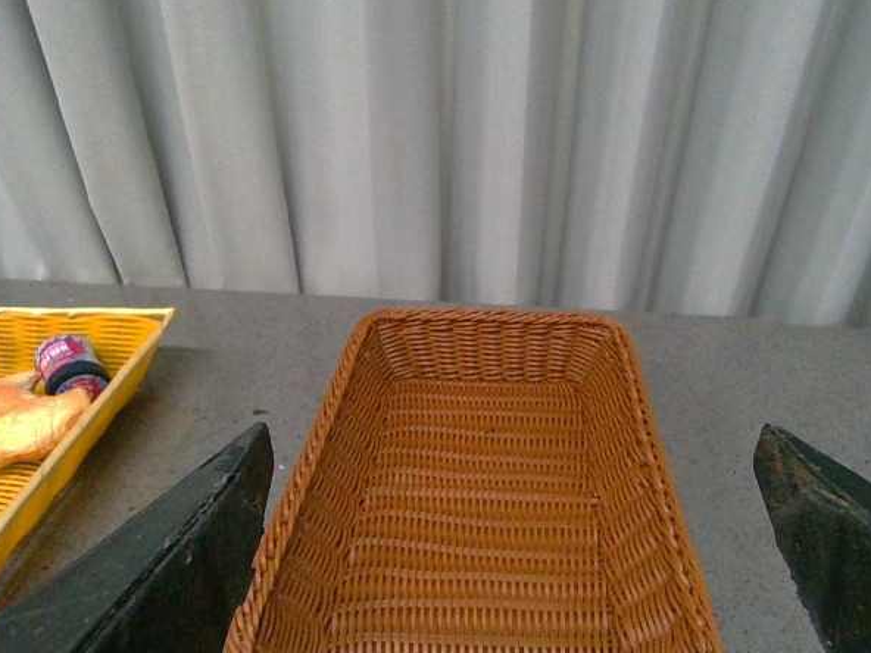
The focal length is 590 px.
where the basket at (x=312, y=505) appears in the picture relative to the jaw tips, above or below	Below
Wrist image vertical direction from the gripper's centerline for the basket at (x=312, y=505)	Down
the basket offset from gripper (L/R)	3.8 in to the left
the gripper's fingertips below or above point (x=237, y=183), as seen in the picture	Below
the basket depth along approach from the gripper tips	7.1 in
